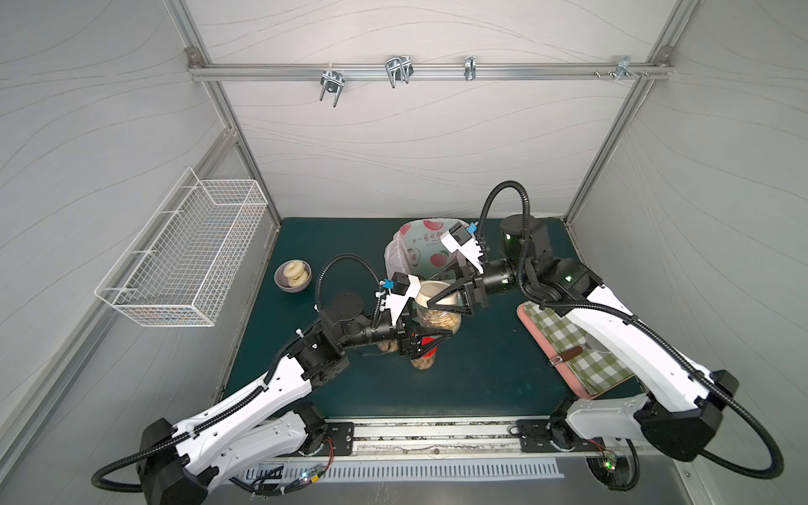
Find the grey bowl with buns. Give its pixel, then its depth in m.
(292, 275), 0.983 m
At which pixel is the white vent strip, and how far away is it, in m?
(482, 469), 0.714 m
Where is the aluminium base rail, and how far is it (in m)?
(397, 438), 0.764 m
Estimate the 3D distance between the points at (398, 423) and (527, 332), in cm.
45.5
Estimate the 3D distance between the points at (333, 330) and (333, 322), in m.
0.013
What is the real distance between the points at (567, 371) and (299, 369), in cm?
72.8
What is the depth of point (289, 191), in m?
1.158
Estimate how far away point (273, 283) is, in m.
0.971
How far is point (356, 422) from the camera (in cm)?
78.2
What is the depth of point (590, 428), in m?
0.599
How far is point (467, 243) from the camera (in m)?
0.526
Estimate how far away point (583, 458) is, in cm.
73.0
